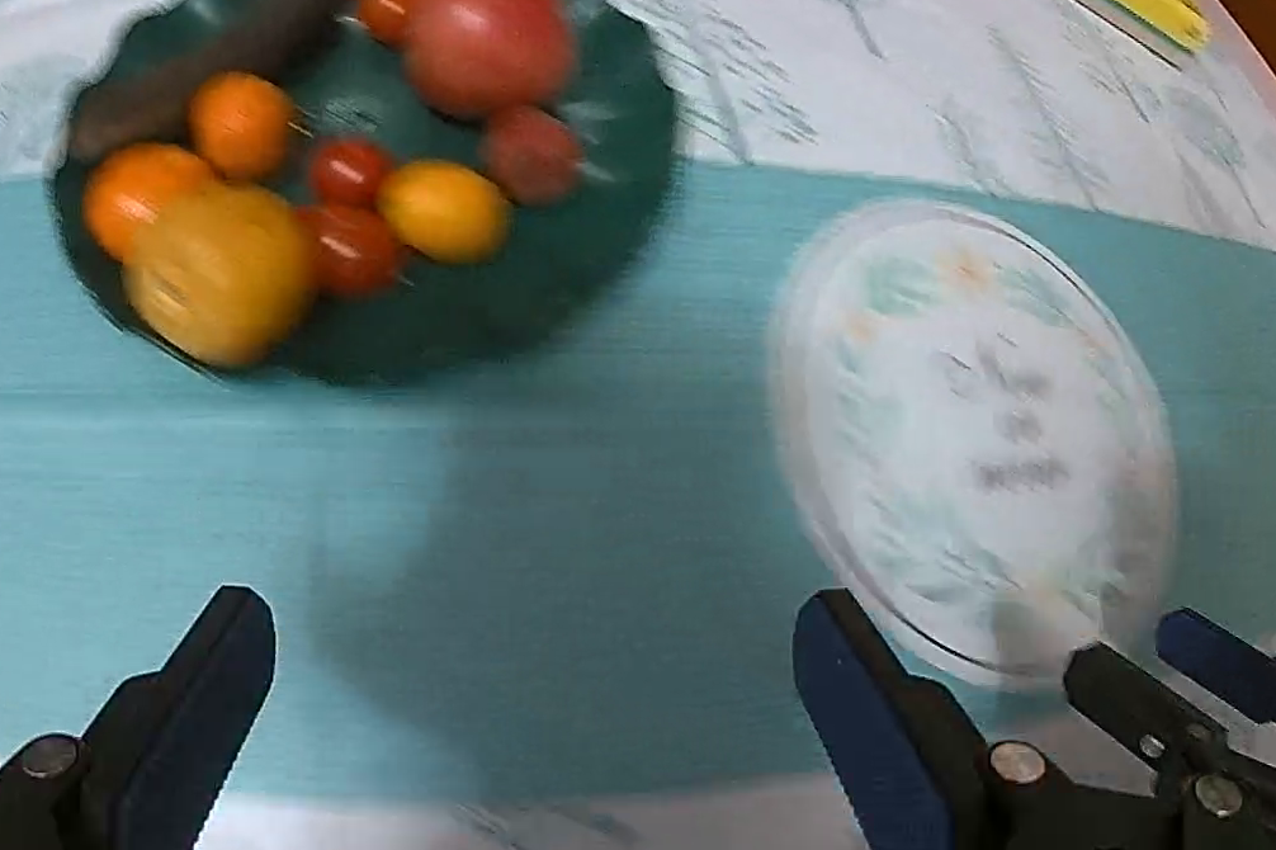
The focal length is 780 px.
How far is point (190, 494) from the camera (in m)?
0.226
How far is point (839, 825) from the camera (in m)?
0.196
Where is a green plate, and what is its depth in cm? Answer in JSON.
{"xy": [606, 246], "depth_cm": 25.0}
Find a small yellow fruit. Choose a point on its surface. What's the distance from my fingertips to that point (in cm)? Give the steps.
Where the fingertips would meet: at (523, 598), depth ≈ 13.1 cm
Small yellow fruit: at (444, 211), depth ≈ 24.0 cm
Ahead = object depth − fingertip depth = 24.0 − 13.1 = 10.9 cm
Right of the fingertips ≈ -2.5 cm
Down from the fingertips ≈ -9.3 cm
Distance = √(ahead² + right² + down²) = √(10.9² + (-2.5)² + (-9.3)²) = 14.5 cm
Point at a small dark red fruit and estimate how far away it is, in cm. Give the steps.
Position in the image: (533, 154)
Opposite edges: (496, 120), (567, 192)
Size in the image = √((567 − 496)² + (192 − 120)²) = 101 px
True size ≈ 3.5 cm
Depth = focal length × true size ÷ size in the image = 780 × 3.5 ÷ 101 = 27.0 cm
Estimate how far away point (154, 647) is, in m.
0.205
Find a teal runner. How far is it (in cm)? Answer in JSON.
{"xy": [23, 449], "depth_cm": 22.6}
